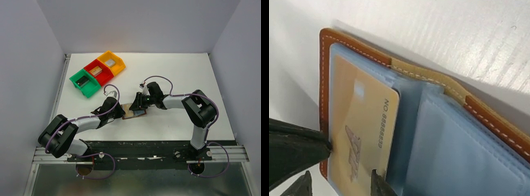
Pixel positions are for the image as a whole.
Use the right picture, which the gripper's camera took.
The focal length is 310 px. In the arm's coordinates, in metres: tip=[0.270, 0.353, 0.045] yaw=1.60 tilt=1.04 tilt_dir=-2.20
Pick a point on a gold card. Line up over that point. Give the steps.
Gold card: at (363, 131)
Where the gripper would land: (367, 173)
Gap right in the image ≈ -0.001 m
Gap up in the image ≈ 0.022 m
Image right, in the arm's axes = (cos(yaw), sin(yaw)) = (cos(1.60), sin(1.60)) = (-0.029, 1.000)
Image up, in the arm's axes = (-sin(yaw), cos(yaw)) = (-1.000, -0.029)
Move = gap right * image right + gap up * image up = -0.001 * (-0.029, 1.000) + 0.022 * (-1.000, -0.029) = (-0.022, -0.002) m
New position = tip + move = (0.270, 0.353) + (-0.022, -0.002) = (0.248, 0.351) m
Length of the move = sqrt((-0.022)^2 + (-0.002)^2) = 0.022 m
Lined up already (within 0.02 m)? 0.022 >= 0.02, so no
